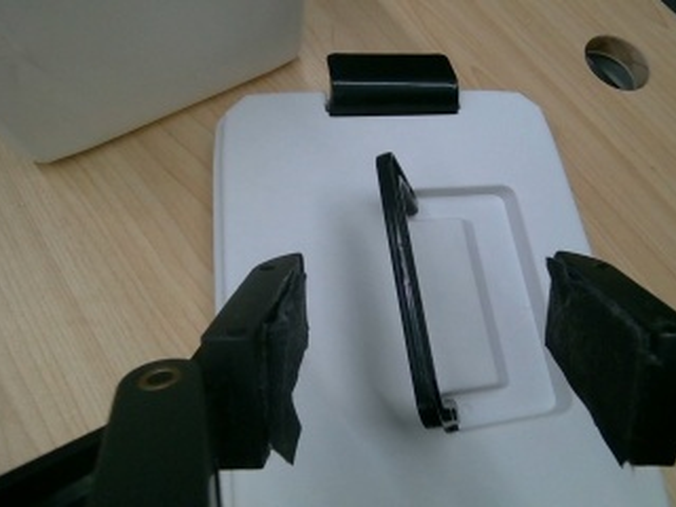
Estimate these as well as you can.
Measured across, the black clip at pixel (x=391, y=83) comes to 1.3 inches.
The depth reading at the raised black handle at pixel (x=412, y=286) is 6.3 inches.
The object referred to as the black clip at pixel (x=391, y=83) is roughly 2.6 inches long.
